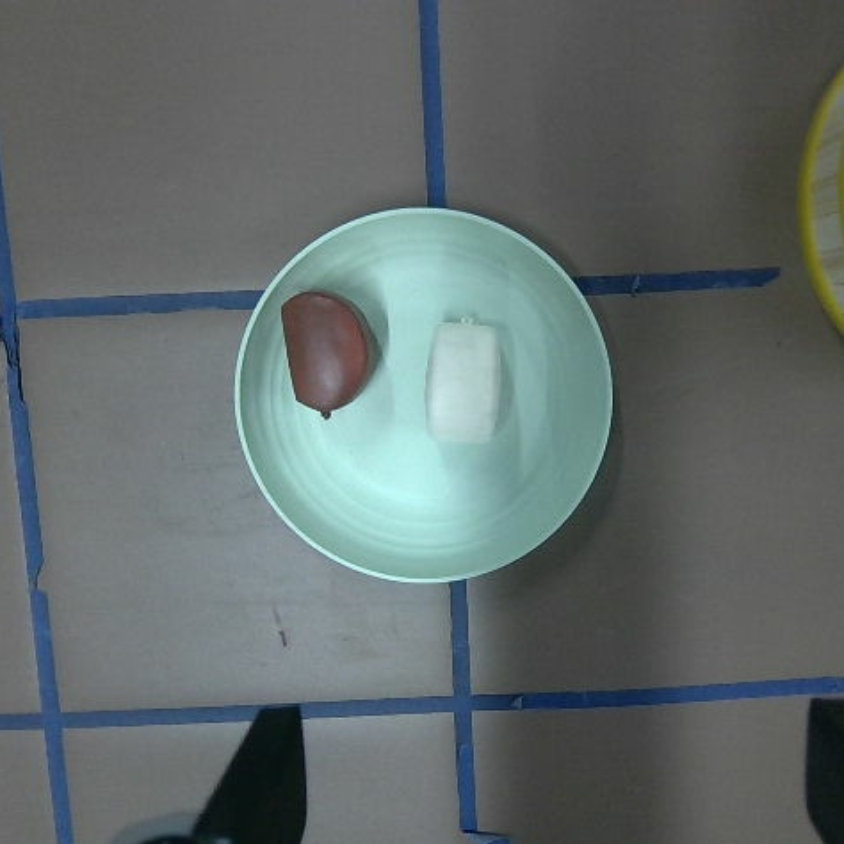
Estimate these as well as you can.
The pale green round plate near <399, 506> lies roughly 31 cm from the fingertips.
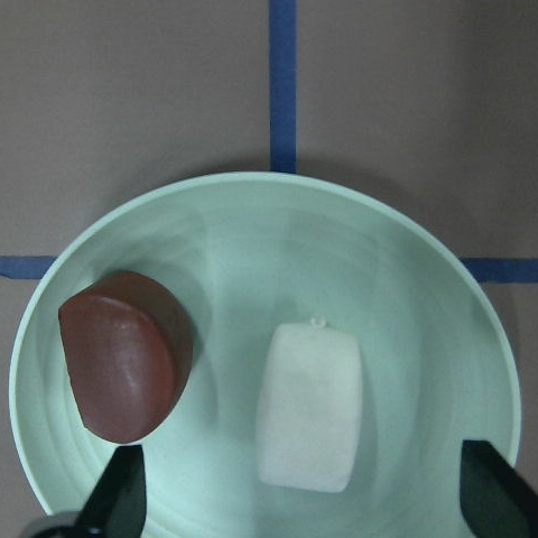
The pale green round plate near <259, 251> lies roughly 8 cm from the fingertips.
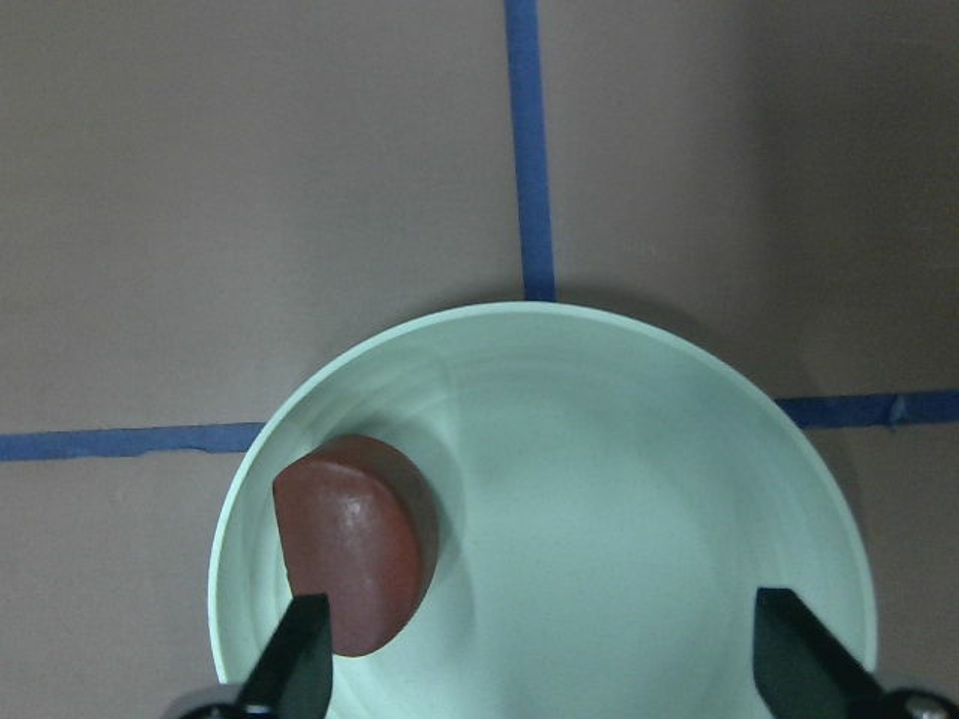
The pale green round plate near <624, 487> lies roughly 7 cm from the fingertips.
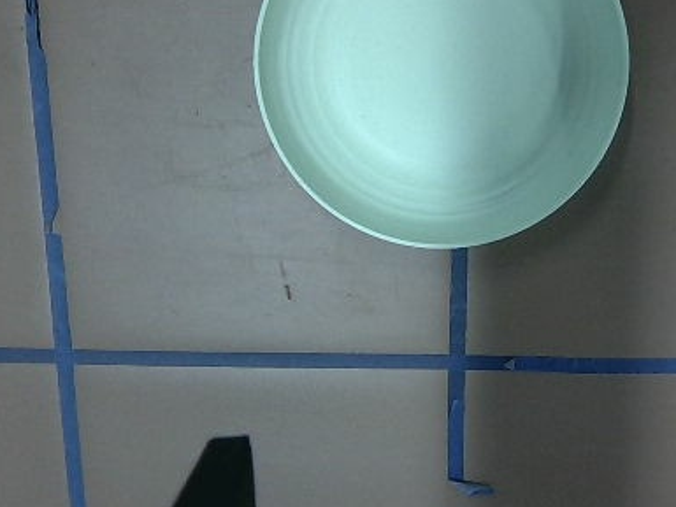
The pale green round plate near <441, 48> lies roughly 32 cm from the fingertips.
